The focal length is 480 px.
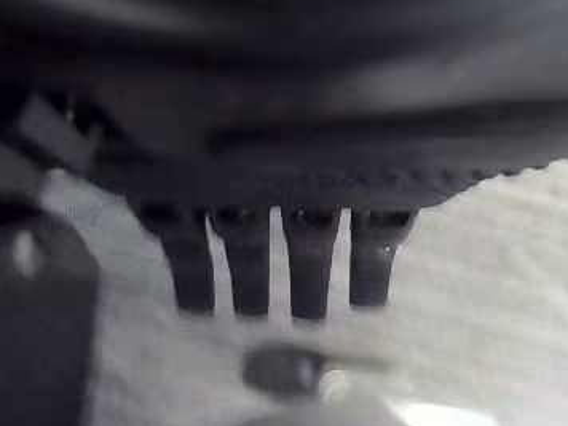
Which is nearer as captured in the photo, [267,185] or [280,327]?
[267,185]

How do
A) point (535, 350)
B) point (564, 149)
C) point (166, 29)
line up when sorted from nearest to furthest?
1. point (166, 29)
2. point (564, 149)
3. point (535, 350)

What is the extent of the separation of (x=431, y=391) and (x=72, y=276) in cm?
57.9

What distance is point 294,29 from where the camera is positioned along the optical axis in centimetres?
5.3

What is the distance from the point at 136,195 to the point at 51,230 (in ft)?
0.060

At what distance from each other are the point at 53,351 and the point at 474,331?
1.923 ft

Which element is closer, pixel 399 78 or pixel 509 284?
pixel 399 78

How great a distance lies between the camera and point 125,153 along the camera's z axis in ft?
0.227

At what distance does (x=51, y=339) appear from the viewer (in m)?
0.066

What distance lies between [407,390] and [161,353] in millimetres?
307

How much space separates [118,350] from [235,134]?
584mm

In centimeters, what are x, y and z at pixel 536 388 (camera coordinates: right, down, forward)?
(30.7, 21.2, 55.8)

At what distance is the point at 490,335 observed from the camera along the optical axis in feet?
1.873

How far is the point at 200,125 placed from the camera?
0.063 metres

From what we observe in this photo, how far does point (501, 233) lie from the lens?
1.935 ft

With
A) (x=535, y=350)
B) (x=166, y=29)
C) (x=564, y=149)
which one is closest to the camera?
(x=166, y=29)

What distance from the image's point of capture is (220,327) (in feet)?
1.908

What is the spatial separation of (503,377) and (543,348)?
5.9 centimetres

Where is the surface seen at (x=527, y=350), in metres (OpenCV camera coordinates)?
(0.296, 0.167, 0.566)

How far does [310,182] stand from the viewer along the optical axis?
7.8 cm

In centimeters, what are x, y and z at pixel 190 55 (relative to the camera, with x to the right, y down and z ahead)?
(-1.0, -1.6, 5.4)

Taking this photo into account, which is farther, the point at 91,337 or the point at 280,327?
the point at 280,327

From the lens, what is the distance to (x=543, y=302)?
1.883 feet
